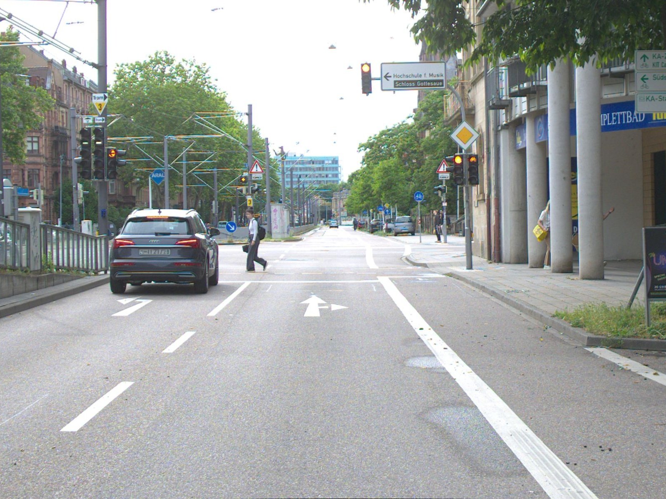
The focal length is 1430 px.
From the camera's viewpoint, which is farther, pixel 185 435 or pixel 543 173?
pixel 543 173

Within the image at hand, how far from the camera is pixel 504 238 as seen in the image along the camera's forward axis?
4120 centimetres

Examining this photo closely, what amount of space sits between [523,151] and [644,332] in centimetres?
2357

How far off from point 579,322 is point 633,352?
261cm

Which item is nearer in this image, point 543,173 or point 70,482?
point 70,482

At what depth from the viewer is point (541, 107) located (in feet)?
116

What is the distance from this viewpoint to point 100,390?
12.4 meters

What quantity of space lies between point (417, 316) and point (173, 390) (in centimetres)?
938

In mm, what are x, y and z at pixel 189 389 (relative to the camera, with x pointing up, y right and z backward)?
(-1217, -1252, -12455)

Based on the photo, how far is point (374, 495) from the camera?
7.78m

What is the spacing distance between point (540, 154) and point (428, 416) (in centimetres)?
2621

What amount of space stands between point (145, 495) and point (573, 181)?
25.8m

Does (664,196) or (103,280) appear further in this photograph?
(664,196)

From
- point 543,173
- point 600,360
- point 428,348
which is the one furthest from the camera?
point 543,173

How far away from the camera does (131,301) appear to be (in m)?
24.4

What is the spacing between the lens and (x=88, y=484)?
319 inches

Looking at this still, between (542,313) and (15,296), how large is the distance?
8548mm

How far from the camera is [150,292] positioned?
27.0 meters

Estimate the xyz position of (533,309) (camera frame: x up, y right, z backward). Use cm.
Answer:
(-94, 318, -2264)

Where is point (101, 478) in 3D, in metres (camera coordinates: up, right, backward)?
(-1.33, -1.35, -8.37)

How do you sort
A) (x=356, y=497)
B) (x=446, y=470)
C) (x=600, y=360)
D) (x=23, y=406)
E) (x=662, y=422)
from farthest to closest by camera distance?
(x=600, y=360) → (x=23, y=406) → (x=662, y=422) → (x=446, y=470) → (x=356, y=497)

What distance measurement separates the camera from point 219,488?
796 cm

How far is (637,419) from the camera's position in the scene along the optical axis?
1054 centimetres
